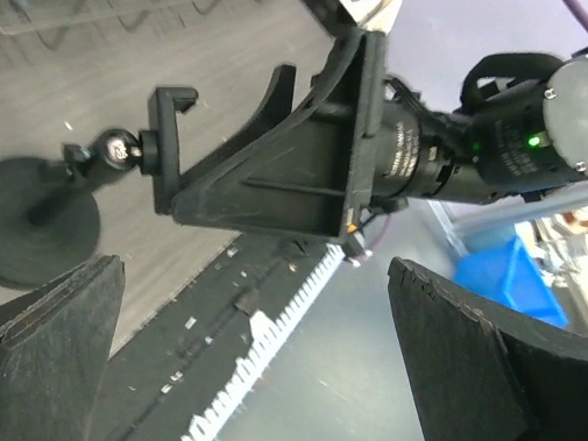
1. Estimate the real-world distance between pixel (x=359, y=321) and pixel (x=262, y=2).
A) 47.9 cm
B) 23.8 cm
A
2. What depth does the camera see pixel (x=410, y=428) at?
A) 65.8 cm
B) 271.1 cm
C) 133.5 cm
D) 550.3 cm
A
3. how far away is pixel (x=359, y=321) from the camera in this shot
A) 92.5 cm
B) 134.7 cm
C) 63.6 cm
C
